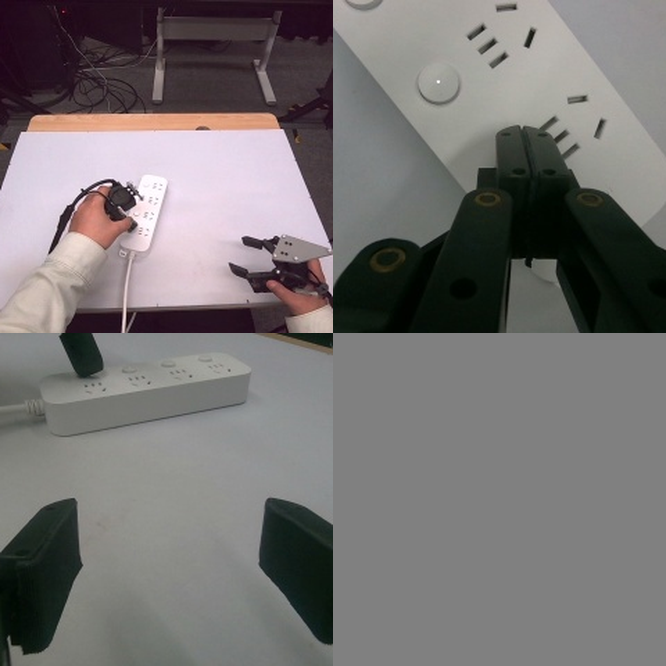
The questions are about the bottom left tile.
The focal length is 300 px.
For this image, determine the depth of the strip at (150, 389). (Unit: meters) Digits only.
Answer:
0.262
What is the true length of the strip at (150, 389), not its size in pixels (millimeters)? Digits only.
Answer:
190
